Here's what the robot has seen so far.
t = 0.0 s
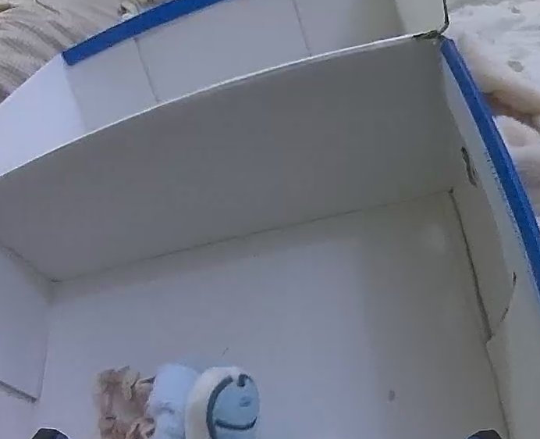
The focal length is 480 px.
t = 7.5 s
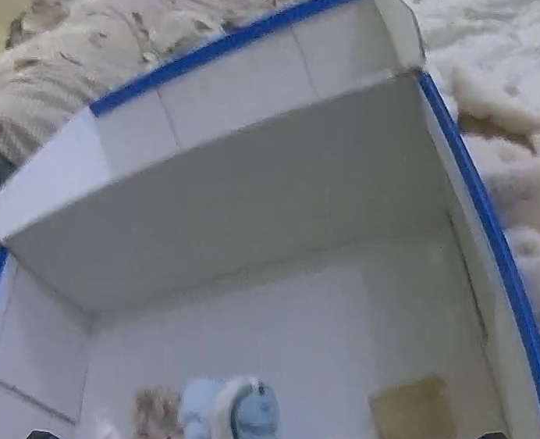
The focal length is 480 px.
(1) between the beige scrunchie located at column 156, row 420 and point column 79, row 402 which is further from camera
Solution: That's point column 79, row 402.
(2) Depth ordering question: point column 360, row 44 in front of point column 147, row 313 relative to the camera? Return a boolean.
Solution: False
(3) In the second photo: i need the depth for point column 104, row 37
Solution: 970 millimeters, roughly.
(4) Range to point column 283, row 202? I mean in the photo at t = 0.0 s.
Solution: Depth: 314 millimeters.
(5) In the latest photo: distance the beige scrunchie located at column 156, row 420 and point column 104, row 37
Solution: Roughly 911 millimeters.
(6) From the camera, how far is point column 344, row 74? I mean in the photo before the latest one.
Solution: Approximately 239 millimeters.
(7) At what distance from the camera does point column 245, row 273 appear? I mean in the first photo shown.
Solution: Roughly 321 millimeters.
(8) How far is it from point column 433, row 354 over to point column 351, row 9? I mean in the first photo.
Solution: My estimate is 322 millimeters.
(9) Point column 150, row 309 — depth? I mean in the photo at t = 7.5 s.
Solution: Around 397 millimeters.
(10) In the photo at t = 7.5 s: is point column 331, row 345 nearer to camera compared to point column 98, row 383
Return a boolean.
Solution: True
